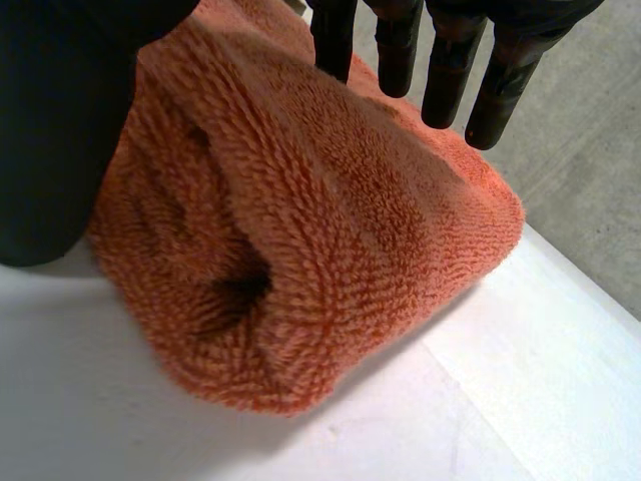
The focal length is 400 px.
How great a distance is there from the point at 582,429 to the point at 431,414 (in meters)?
0.101

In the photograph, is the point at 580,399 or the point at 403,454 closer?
the point at 403,454

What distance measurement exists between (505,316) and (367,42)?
0.737 metres

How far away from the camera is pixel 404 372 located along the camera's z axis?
131mm

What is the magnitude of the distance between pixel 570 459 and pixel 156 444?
15.5 cm

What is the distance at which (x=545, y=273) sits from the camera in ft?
1.233

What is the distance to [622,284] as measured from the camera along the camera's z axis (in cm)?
54.4

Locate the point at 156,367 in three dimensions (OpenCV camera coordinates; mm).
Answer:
(-35, 28, 85)

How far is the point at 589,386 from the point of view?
21.7 centimetres

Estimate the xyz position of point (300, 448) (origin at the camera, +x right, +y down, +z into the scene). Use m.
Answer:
(-0.004, 0.047, 0.088)

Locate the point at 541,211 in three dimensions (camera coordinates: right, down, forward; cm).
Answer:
(34.8, -3.9, 60.8)

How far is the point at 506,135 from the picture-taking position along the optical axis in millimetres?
641

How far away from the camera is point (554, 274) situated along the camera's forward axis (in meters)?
0.400

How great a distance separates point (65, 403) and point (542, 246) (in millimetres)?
565

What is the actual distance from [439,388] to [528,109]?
619mm

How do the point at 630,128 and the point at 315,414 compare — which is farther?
the point at 630,128

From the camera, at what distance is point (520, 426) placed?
0.482 feet

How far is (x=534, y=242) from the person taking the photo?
0.496m

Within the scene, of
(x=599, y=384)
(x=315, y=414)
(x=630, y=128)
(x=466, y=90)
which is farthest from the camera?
(x=466, y=90)

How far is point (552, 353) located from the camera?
0.223 meters

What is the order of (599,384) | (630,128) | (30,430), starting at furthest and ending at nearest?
(630,128) > (599,384) > (30,430)

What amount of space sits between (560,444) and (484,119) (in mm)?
129

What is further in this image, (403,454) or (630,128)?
(630,128)
